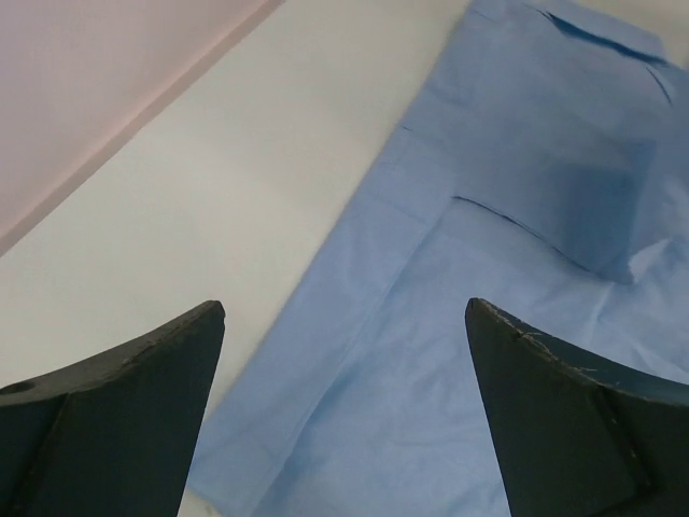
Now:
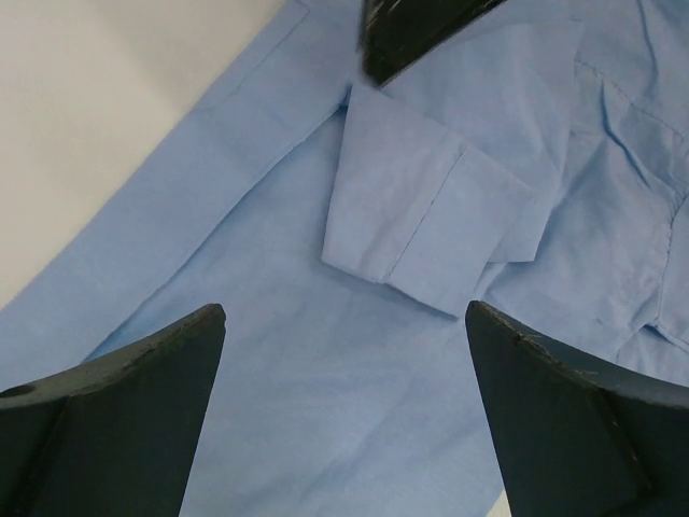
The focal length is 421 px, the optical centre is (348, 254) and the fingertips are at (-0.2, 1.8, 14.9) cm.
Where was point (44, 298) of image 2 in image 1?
[263, 373]
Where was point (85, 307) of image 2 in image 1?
[297, 376]
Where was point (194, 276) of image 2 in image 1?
[368, 340]
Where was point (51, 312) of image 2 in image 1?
[271, 383]
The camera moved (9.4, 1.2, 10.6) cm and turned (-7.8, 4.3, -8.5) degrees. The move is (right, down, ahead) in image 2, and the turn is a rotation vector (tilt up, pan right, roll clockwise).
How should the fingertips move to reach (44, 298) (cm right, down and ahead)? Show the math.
In image 1: (263, 373)
Lens distortion: small
Without the rotation = (263, 373) rotated by (7.8, -4.3, 8.5) degrees = (220, 299)
Disparity in x = 220 - 44 = 176 px
Pixels from centre = 220 - 348 = -128 px
Depth = (focal length * move right - pixels from centre * move ahead) / disparity = (421 * 9.4 - (-128) * 10.6) / 176 = (3957.4 - (-1356.8)) / 176 = 5314.2 / 176 = 30.2 cm
Right of the camera ≈ -22.1 cm
Down from the camera ≈ 3.3 cm
From the fingertips = (right, down, depth) - fingertips = (-22.1, 3.3, 30.2) - (-0.2, 1.8, 14.9) = (-21.9, 1.5, 15.3) cm
Between the fingers? no
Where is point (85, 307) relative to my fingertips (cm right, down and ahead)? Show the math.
In image 1: (297, 376)
Lens distortion: small
Without the rotation = (297, 376) rotated by (7.8, -4.3, 8.5) degrees = (253, 306)
Disparity in x = 253 - 85 = 168 px
Pixels from centre = 253 - 348 = -95 px
Depth = (focal length * move right - pixels from centre * move ahead) / disparity = (421 * 9.4 - (-95) * 10.6) / 168 = (3957.4 - (-1007)) / 168 = 4964.4 / 168 = 29.5 cm
Right of the camera ≈ -18.6 cm
Down from the camera ≈ 3.8 cm
From the fingertips = (right, down, depth) - fingertips = (-18.6, 3.8, 29.5) - (-0.2, 1.8, 14.9) = (-18.4, 2.0, 14.6) cm
Between the fingers? no
